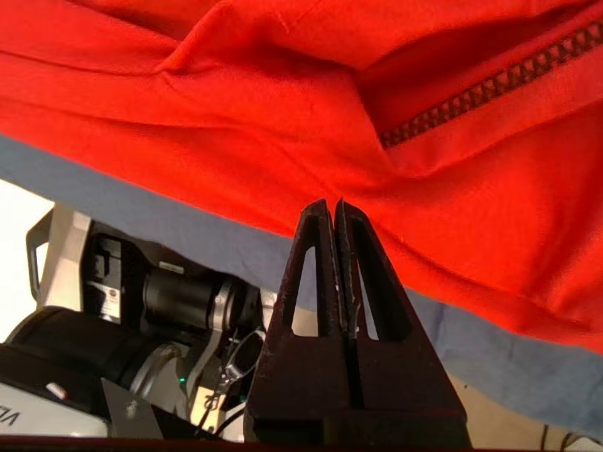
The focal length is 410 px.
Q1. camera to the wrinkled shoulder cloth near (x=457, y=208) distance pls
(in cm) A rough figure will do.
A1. Approx. 15 centimetres

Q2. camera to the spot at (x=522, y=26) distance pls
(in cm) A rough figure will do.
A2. Approx. 12 centimetres

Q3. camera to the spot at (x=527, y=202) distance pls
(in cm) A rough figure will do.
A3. Approx. 14 centimetres

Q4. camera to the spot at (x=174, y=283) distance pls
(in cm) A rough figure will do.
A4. Approx. 69 centimetres

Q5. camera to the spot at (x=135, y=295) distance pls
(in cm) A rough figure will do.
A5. Approx. 73 centimetres

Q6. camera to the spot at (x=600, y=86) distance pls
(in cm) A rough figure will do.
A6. Approx. 12 centimetres

